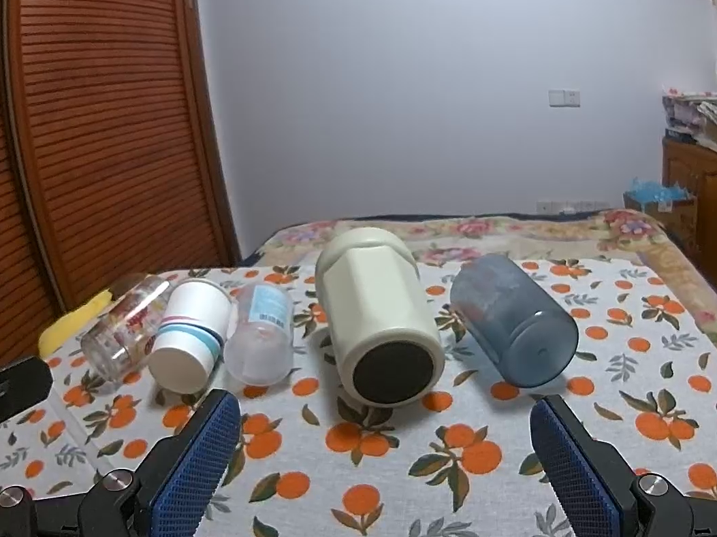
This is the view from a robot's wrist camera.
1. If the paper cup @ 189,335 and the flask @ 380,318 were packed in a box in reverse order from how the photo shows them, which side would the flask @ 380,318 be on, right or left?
left
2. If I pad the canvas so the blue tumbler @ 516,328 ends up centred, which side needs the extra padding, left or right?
right
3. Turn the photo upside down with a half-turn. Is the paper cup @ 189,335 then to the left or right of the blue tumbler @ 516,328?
right
